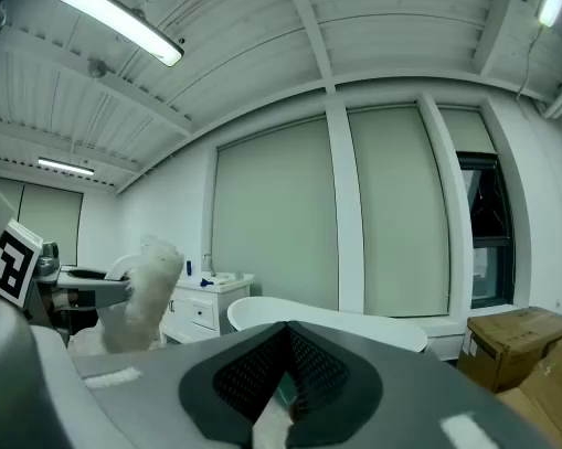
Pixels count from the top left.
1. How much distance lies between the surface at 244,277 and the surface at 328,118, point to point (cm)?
Close to 174.3 centimetres.
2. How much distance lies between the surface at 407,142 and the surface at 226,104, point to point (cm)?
Close to 199.1 centimetres.
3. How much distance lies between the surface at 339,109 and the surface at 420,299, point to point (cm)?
Close to 187.2 centimetres.
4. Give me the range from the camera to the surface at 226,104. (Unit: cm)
Depth: 177.4 centimetres.
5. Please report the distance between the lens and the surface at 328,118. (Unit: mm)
Looks like 1476 millimetres.
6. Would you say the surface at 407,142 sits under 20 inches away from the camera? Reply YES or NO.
NO
